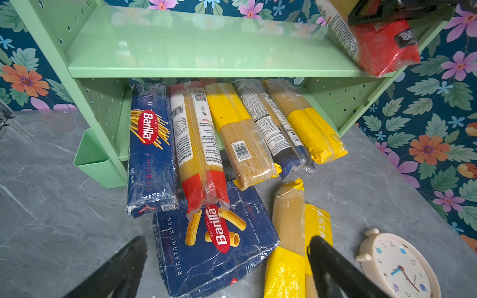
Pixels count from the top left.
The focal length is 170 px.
(1) Counting pixel columns from the left edge, does the red-ended spaghetti bag located at (382, 49) come before the middle column?
Solution: No.
(2) If the camera turned toward the red-ended spaghetti bag located at (382, 49) and badly overshot, from which edge of the view would the red-ended spaghetti bag located at (382, 49) leave, left or right?
Solution: Left.
